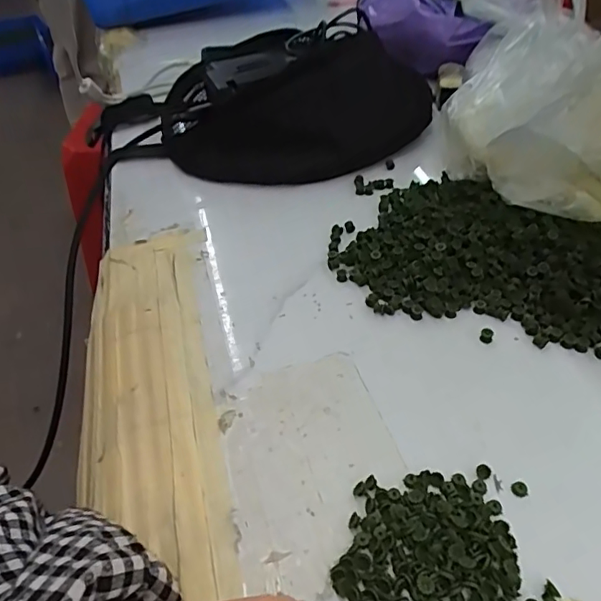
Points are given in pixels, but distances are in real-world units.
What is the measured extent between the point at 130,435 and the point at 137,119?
369 mm

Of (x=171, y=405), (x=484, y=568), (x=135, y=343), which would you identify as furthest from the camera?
(x=135, y=343)

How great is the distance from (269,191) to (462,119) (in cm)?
16.8

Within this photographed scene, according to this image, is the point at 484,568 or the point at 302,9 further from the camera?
the point at 302,9

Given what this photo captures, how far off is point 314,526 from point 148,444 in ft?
0.311

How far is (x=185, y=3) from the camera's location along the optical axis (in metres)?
0.759

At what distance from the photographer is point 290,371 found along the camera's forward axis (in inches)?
12.64

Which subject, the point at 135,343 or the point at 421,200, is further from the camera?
the point at 421,200

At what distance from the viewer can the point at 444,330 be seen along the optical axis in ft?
1.105

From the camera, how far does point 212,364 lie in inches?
12.72

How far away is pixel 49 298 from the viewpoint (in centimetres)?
154.5

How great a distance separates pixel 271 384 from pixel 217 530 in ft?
0.297

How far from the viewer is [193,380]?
31.2 centimetres

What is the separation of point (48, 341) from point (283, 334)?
4.907ft

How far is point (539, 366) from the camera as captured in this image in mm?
313

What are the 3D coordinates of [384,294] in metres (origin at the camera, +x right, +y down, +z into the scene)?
(0.055, -0.004, 0.351)

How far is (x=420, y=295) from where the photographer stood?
34.5cm

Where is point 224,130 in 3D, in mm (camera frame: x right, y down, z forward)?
(-66, -150, 470)

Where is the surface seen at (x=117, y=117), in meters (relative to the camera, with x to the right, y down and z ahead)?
(-0.187, -0.187, 0.545)

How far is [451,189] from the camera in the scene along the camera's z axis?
1.432 feet

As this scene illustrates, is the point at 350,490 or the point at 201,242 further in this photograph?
the point at 201,242

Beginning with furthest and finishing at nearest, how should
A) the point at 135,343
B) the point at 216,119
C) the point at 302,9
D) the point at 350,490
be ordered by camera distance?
the point at 302,9 → the point at 216,119 → the point at 135,343 → the point at 350,490

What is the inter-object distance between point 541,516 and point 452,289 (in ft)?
0.482
